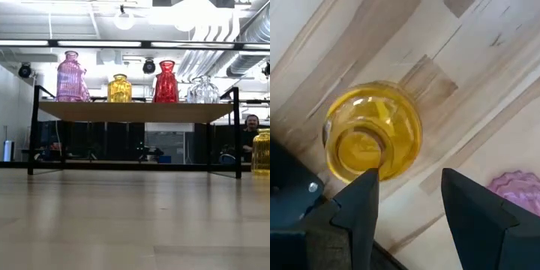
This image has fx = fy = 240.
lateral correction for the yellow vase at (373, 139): left
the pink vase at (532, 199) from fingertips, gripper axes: 11.5 centimetres right; 7.0 centimetres down; 8.6 centimetres forward
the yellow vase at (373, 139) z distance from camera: 14.9 centimetres
